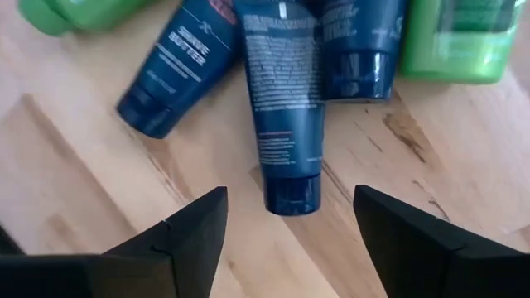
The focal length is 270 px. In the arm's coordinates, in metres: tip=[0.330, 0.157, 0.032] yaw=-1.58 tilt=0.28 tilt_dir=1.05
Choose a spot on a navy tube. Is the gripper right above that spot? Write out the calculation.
Navy tube: at (284, 98)
Spot straight below the gripper: (298, 190)
Error right in the image ≈ -0.007 m
Error up in the image ≈ 0.038 m
Image right, in the arm's axes = (cos(yaw), sin(yaw)) = (cos(-1.58), sin(-1.58)) = (-0.009, -1.000)
Image up, in the arm's axes = (-sin(yaw), cos(yaw)) = (1.000, -0.009)
Move = error right × image right + error up × image up = -0.007 × (-0.009, -1.000) + 0.038 × (1.000, -0.009) = (0.038, 0.007) m
New position = tip + move = (0.330, 0.157) + (0.038, 0.007) = (0.368, 0.164) m
Length of the move = √(0.038² + 0.007²) = 0.039 m
Lined up (within 0.02 m)? 0.039 ≥ 0.02, so no
